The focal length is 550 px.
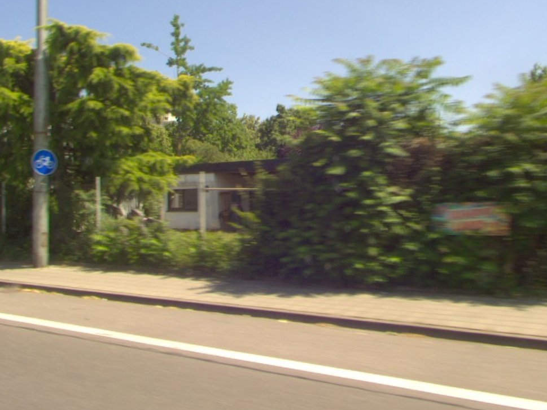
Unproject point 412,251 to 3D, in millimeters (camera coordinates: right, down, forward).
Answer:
(2379, 770, 9382)

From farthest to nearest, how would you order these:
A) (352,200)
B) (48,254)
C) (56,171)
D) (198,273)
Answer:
(56,171) → (48,254) → (198,273) → (352,200)

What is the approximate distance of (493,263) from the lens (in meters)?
8.91

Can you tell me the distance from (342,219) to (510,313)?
3.28m

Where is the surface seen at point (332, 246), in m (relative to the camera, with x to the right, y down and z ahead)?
(1.05, 0.70, 9.89)

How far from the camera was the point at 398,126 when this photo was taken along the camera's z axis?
8.97m

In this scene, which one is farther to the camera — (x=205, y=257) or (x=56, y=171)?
(x=56, y=171)

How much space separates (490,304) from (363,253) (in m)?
2.34

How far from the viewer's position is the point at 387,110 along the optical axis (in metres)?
10.1

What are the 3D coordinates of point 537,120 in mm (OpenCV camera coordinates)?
(4302, -1326, 8896)

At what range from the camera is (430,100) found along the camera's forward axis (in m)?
9.27

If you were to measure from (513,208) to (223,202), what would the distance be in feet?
66.1

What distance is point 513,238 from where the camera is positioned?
8807 mm

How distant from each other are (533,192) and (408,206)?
2.01 m

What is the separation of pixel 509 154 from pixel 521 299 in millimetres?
2227

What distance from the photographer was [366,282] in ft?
31.8

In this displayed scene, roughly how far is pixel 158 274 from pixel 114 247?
1768mm

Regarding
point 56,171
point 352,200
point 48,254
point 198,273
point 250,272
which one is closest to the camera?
point 352,200

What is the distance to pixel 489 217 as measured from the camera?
29.7 feet

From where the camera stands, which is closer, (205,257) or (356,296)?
(356,296)

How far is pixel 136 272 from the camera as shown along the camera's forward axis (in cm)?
1231

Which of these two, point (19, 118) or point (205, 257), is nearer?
point (205, 257)

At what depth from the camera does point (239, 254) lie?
1110 cm
